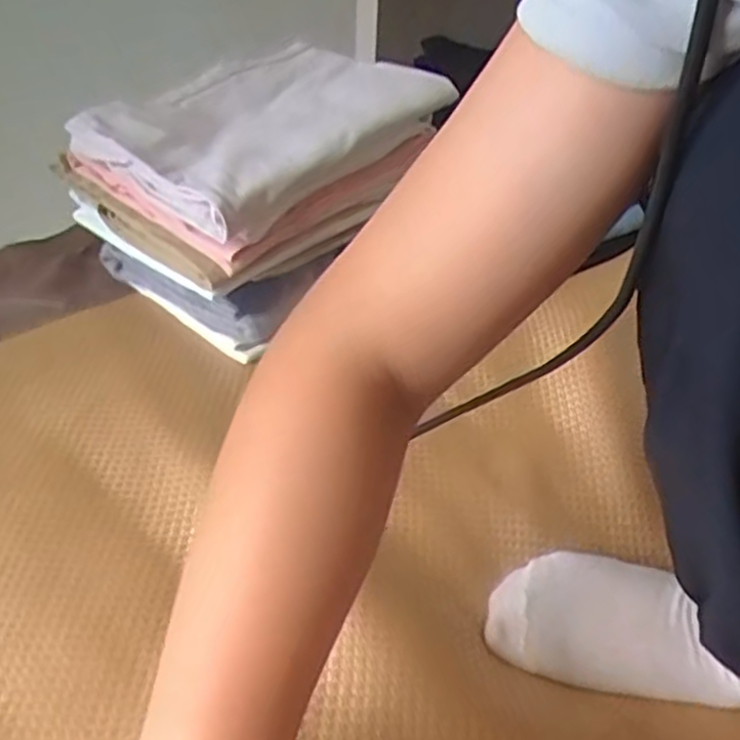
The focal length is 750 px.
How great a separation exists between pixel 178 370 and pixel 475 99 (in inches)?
15.39

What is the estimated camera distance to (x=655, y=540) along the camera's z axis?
50.4cm

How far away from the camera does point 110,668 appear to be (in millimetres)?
398

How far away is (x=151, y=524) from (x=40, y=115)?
1.022 feet

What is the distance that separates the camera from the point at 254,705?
0.827 feet

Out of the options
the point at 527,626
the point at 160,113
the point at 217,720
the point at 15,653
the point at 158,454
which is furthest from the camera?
the point at 160,113

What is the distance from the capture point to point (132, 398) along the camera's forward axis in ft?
1.829

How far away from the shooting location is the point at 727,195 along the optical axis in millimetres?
214

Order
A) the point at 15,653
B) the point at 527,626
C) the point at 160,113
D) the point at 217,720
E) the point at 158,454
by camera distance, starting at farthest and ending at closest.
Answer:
the point at 160,113 → the point at 158,454 → the point at 527,626 → the point at 15,653 → the point at 217,720

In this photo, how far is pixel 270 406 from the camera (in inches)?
10.83

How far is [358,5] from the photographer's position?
1484mm

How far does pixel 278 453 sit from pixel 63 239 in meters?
0.523

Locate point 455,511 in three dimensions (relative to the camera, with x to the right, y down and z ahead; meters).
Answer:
(0.058, 0.096, 0.508)

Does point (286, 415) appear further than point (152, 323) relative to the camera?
No

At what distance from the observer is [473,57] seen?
66.4 cm

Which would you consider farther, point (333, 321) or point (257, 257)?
point (257, 257)

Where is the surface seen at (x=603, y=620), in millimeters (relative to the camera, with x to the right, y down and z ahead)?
(137, 147, 438)

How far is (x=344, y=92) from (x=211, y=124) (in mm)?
111

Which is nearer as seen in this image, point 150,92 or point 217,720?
point 217,720

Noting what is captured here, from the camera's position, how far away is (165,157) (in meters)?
0.532

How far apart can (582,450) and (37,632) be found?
37.5 centimetres

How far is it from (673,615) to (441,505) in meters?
0.156

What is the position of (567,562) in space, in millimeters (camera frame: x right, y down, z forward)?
(127, 124, 482)
